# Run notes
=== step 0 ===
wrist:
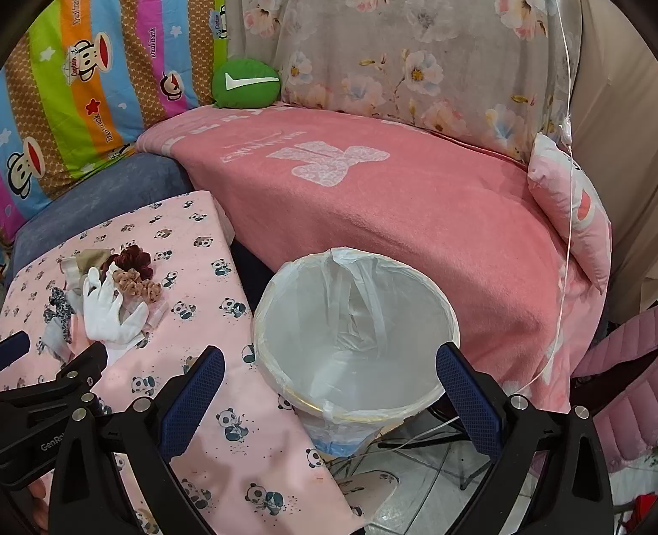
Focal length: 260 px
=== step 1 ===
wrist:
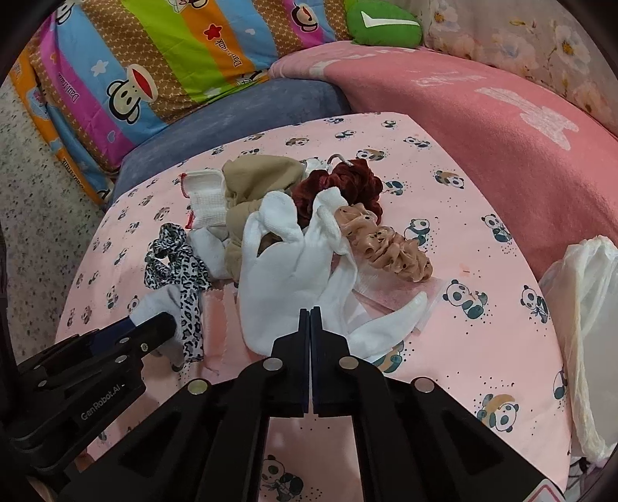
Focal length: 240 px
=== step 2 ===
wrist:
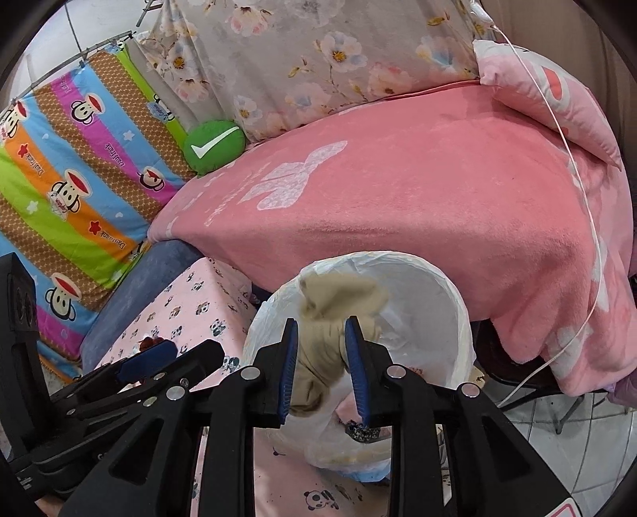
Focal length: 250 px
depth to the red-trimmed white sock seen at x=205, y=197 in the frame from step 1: 194 millimeters.
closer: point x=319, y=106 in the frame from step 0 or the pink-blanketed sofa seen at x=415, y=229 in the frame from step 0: The pink-blanketed sofa seen at x=415, y=229 in the frame from step 0.
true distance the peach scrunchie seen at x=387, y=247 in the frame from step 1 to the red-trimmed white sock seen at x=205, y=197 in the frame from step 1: 156 millimeters.
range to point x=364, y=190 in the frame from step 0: 473 millimeters.
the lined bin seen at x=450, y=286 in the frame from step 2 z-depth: 216 millimeters.
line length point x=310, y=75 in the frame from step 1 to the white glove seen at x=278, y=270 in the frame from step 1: 744 millimeters.
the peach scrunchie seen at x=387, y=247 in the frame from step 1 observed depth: 126 millimeters.
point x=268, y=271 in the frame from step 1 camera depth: 132 millimeters.
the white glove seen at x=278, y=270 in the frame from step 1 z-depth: 131 millimeters.
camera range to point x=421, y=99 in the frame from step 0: 779 millimeters.
